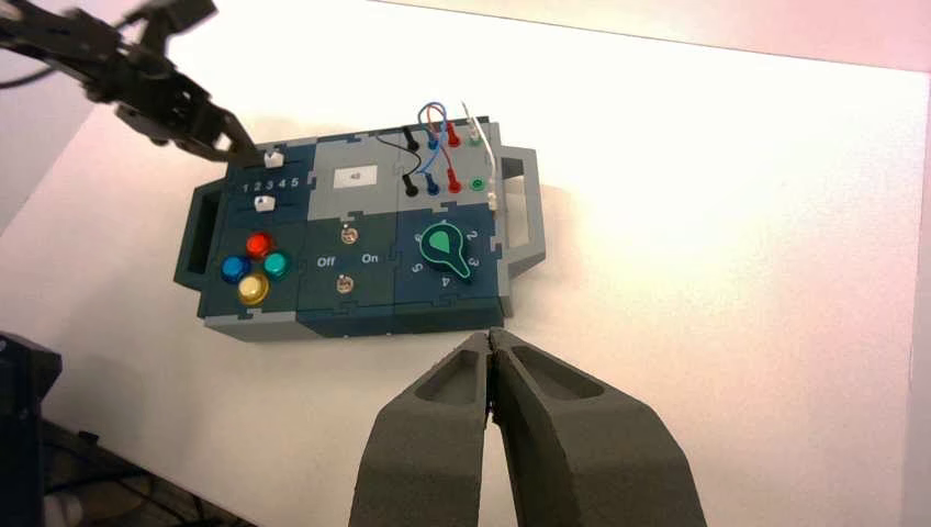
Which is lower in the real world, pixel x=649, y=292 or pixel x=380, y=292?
It's pixel x=649, y=292.
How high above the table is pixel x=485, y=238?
It's 0.089 m up.
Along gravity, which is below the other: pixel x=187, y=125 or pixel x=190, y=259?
It's pixel x=190, y=259.
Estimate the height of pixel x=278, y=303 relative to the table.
It's 0.090 m up.
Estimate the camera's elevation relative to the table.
It's 0.506 m up.
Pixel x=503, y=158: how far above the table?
Its height is 0.086 m.
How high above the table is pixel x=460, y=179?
Its height is 0.088 m.
